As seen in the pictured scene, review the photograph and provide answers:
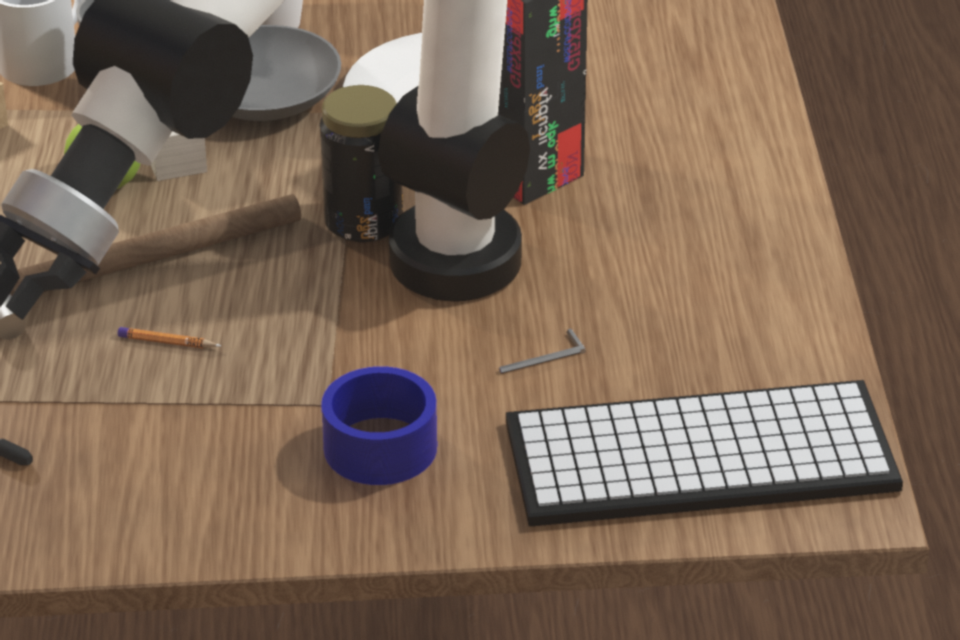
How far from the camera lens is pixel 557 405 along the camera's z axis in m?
2.345

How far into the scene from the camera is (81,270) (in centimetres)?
201.7

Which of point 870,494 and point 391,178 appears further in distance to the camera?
point 391,178

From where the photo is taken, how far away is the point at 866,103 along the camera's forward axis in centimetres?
424.7

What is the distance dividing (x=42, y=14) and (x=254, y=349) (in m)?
0.479

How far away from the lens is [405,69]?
2.737 metres

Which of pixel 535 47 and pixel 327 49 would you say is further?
pixel 327 49

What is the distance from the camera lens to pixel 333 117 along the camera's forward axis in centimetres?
245.3

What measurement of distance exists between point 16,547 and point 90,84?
0.389 meters

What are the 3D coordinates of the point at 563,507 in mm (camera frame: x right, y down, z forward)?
(66, 147, 2224)

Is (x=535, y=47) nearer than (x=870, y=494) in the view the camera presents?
No

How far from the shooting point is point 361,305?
8.052ft

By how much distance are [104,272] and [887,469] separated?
2.326ft

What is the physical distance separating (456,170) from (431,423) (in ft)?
0.776

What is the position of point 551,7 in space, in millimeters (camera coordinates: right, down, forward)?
(62, -272, 2464)

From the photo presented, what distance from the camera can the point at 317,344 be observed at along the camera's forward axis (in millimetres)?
2409

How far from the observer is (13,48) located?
271.0 cm
